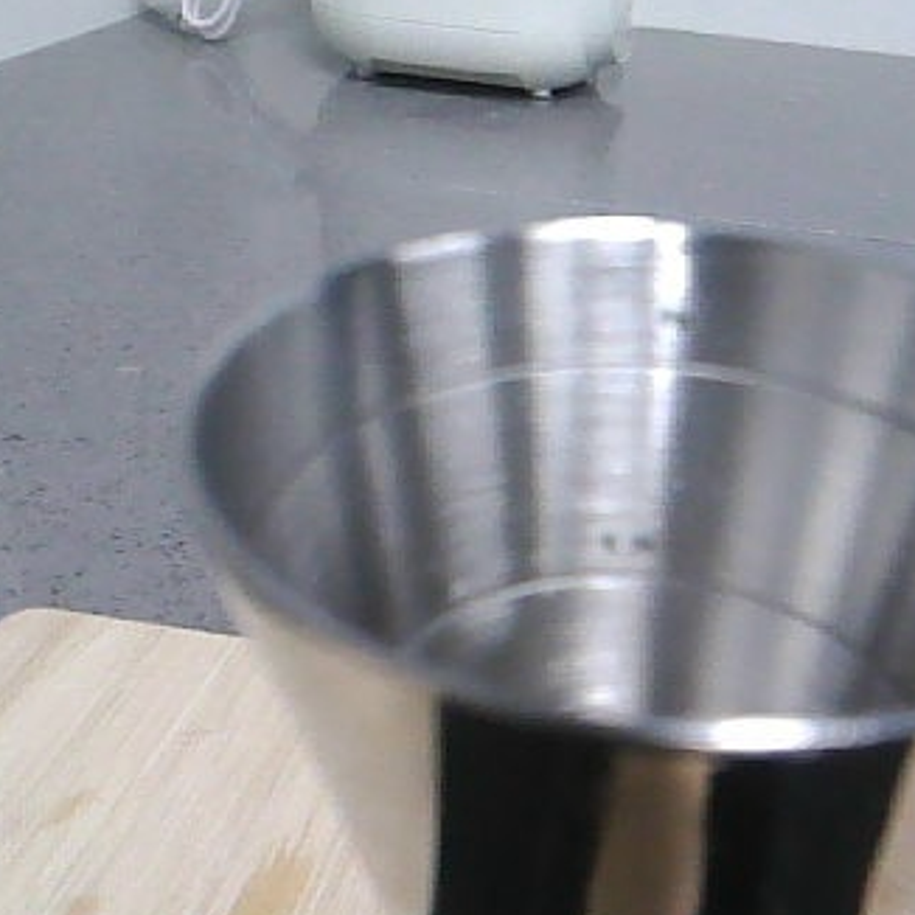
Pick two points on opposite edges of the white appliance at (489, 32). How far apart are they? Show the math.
Actual size ≈ 20.9 cm
Opposite edges: (318, 32), (627, 32)
Apparent size = 627 - 318 = 309 px
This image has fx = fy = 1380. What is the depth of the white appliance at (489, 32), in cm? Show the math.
Distance = focal length * actual size / apparent size = 1380 * 20.9 / 309 = 93.3 cm
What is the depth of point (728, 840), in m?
0.058
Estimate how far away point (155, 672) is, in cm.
30.6
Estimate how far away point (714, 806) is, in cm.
5.6
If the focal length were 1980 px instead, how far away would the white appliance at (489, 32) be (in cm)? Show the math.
Distance = focal length * actual size / apparent size = 1980 * 20.9 / 309 = 133.9 cm
